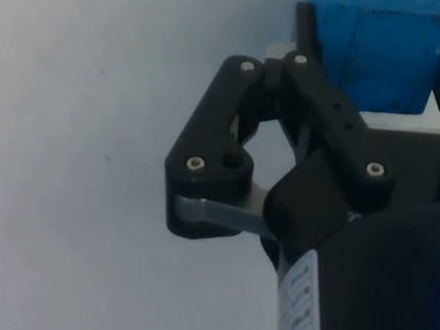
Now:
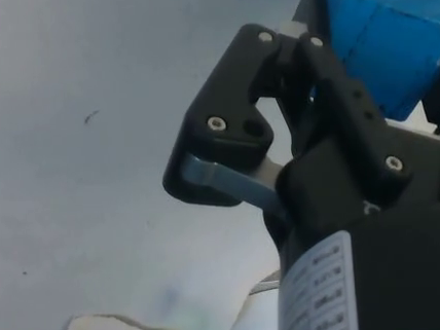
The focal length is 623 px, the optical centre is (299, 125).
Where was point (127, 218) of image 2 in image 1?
out of view
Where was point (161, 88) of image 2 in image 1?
[237, 320]
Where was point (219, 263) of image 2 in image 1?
out of view
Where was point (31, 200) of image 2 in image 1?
out of view
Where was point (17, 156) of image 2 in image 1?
out of view
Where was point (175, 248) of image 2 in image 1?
out of view
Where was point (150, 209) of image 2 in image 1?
out of view
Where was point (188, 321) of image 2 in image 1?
out of view
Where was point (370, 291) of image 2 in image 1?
on the gripper
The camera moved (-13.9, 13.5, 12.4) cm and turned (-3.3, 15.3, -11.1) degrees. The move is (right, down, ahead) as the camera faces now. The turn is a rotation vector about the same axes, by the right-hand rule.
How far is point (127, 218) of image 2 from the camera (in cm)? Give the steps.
In image 1: out of view, so can't triangulate
Estimated depth ≈ 49.1 cm
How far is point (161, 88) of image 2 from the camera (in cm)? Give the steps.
In image 1: (237, 320)
Lens distortion: small
Without the rotation = (237, 320) rotated by (3.3, -15.3, 11.1) degrees = (27, 261)
Disparity in y = 261 - 88 = 173 px
Pixels from centre = 261 - 125 = 136 px
Depth = (focal length * move down - pixels from centre * move ahead) / disparity = (623 * 13.5 - 136 * 12.4) / 173 = (8410.5 - 1686.4) / 173 = 6724.1 / 173 = 38.9 cm
